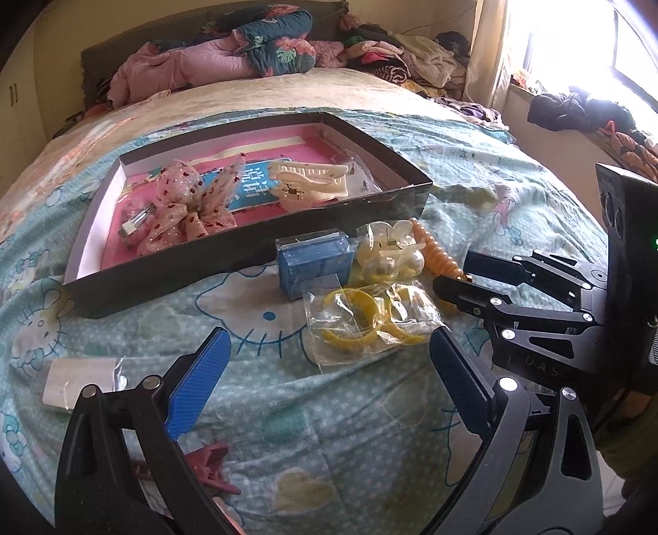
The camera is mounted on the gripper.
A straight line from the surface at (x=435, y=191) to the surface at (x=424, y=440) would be 0.24m long.
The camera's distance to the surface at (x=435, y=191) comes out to 0.26m.
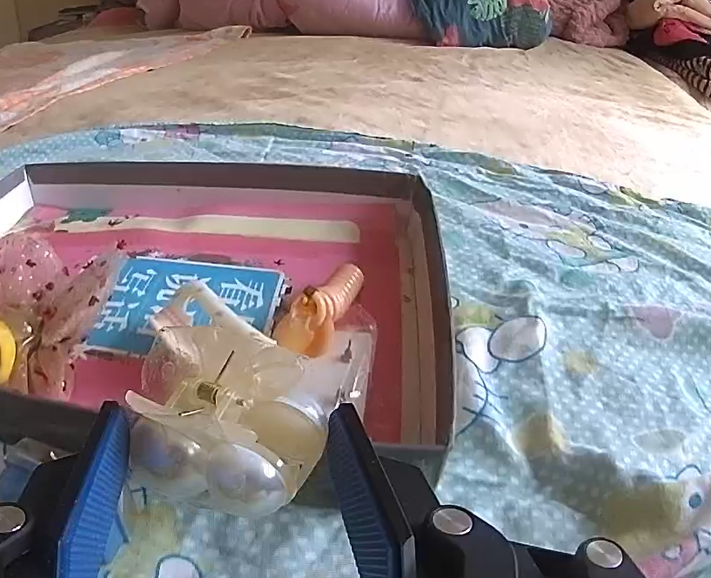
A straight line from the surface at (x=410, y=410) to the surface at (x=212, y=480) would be 0.14m long.
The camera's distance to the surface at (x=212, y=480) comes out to 0.10m.
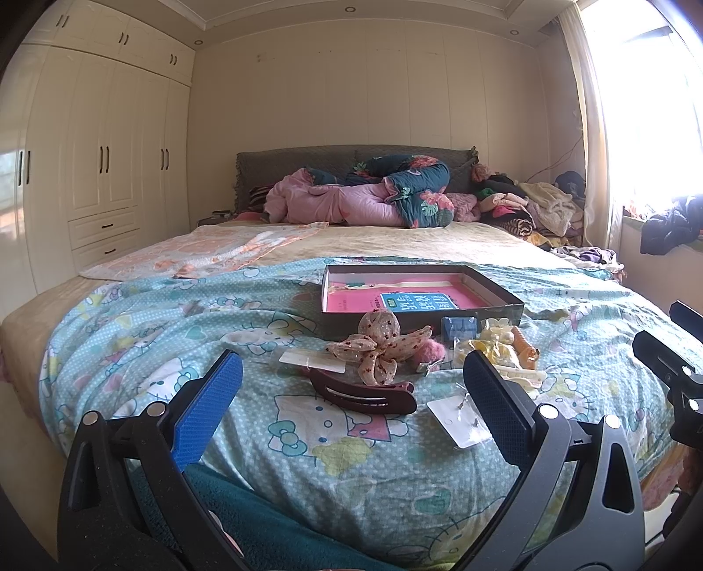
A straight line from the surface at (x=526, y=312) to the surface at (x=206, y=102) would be 3.29m long.
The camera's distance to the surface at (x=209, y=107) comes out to 2.21m.
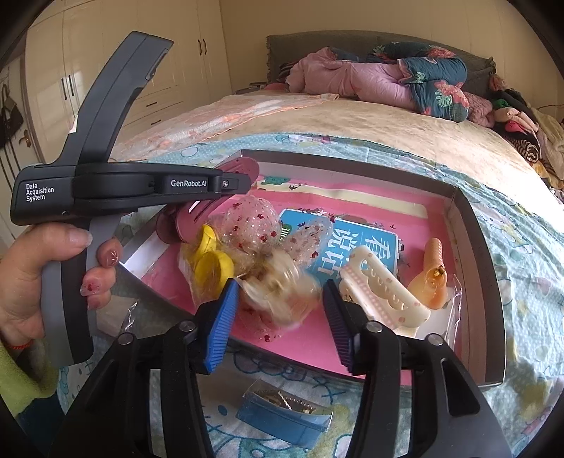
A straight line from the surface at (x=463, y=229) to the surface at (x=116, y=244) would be 0.30m long.
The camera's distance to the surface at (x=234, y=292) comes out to 0.11m.
